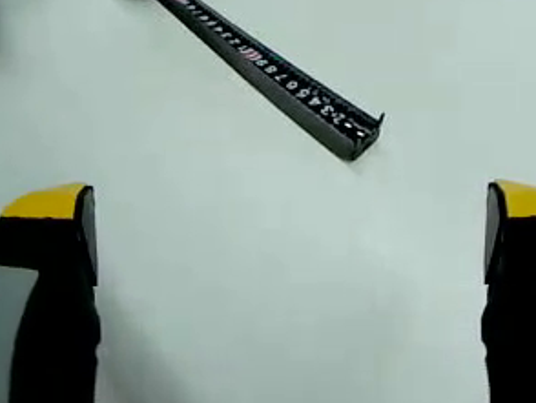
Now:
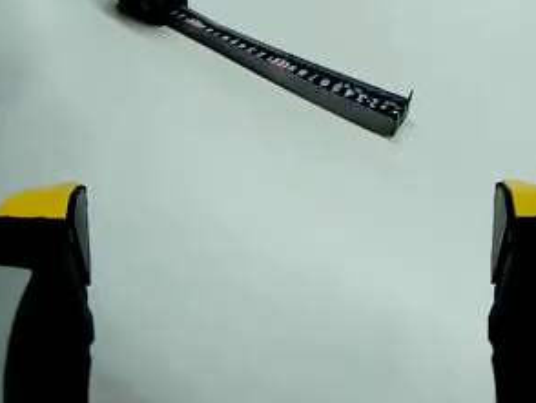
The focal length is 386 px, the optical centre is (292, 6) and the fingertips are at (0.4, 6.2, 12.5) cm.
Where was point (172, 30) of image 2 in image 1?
[157, 2]
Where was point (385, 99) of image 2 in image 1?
[352, 116]
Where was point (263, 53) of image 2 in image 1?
[237, 41]
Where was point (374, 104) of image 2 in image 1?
[339, 121]
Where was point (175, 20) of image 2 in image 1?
out of view
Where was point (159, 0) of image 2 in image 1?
out of view
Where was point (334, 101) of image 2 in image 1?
[297, 108]
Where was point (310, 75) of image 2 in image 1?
[279, 74]
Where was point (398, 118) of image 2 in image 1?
[362, 141]
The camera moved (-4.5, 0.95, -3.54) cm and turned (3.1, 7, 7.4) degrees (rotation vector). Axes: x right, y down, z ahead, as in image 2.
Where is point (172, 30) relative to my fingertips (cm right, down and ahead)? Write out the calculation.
Match in image 1: (157, 2)
Lens distortion: small
With the camera's turn undone = (157, 2) rotated by (-3.1, -7, -7.4) degrees = (103, 45)
Disparity in x = 103 - 172 = -69 px
Pixels from centre = 103 - 292 = -189 px
Depth = (focal length × move right - pixels from centre × move ahead) / disparity = (386 × (-4.5) - (-189) × (-3.54)) / (-69) = (-1737 - 669.06) / (-69) = -2406.06 / (-69) = 34.9 cm
Right of the camera ≈ -11.2 cm
Down from the camera ≈ 2.2 cm
From the fingertips = (right, down, depth) - fingertips = (-11.2, 2.2, 34.9) - (0.4, 6.2, 12.5) = (-11.6, -4.0, 22.4) cm
Is that point where the fingertips would close? no
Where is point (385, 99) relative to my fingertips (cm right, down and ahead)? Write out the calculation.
Match in image 1: (352, 116)
Lens distortion: small
With the camera's turn undone = (352, 116) rotated by (-3.1, -7, -7.4) degrees = (320, 132)
Disparity in x = 320 - 385 = -65 px
Pixels from centre = 320 - 292 = 28 px
Depth = (focal length × move right - pixels from centre × move ahead) / disparity = (386 × (-4.5) - 28 × (-3.54)) / (-65) = (-1737 - (-99.12)) / (-65) = -1637.88 / (-65) = 25.2 cm
Right of the camera ≈ 6.3 cm
Down from the camera ≈ 6.3 cm
From the fingertips = (right, down, depth) - fingertips = (6.3, 6.3, 25.2) - (0.4, 6.2, 12.5) = (5.9, 0.1, 12.7) cm
Is that point where the fingertips would close? no
